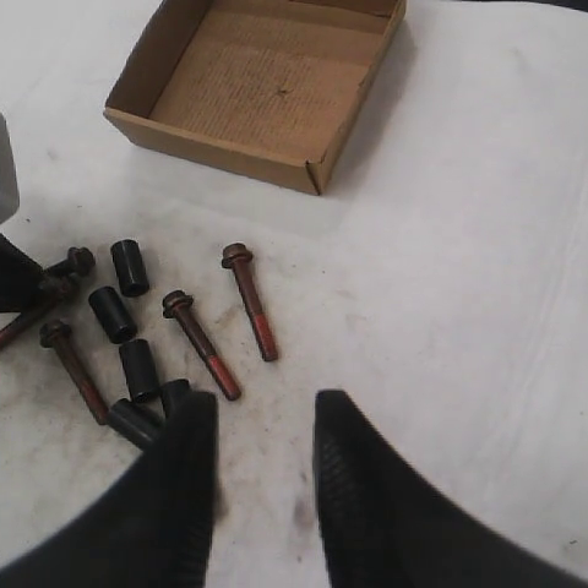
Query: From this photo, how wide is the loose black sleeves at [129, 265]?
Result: 0.018 meters.
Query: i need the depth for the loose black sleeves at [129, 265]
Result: 0.380 meters.
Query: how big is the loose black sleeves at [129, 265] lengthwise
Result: 0.036 meters.
